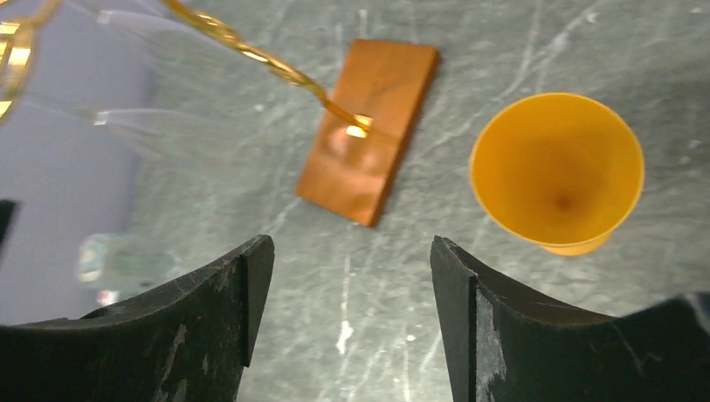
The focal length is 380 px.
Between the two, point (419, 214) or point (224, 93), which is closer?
point (419, 214)

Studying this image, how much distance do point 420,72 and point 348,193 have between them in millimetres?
158

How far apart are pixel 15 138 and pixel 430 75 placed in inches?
25.66

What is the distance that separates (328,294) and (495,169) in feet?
0.931

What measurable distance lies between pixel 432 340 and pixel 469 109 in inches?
9.51

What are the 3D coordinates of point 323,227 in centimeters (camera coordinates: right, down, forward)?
(-3.9, 3.3, 47.5)

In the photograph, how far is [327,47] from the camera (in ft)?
1.734

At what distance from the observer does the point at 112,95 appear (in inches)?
28.82

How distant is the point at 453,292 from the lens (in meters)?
0.110

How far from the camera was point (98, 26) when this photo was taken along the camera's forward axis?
71.7 cm

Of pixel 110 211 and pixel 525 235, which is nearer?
pixel 525 235

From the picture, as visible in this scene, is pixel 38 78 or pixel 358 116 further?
pixel 38 78

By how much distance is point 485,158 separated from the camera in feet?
0.729

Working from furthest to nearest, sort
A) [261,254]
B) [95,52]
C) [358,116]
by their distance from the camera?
[95,52] → [358,116] → [261,254]

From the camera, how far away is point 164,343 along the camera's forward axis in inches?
2.83

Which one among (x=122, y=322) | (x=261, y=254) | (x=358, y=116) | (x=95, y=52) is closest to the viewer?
(x=122, y=322)

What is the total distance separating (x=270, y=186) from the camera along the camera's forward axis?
1.765ft

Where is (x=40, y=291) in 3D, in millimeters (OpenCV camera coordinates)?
(-514, 148, 628)

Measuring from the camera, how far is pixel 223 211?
1.912 feet

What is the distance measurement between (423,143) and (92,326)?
1.272 ft

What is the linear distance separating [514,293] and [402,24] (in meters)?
0.451

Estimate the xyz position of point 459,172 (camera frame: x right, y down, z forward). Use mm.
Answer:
(110, -30, 392)

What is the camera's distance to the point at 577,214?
27.5cm
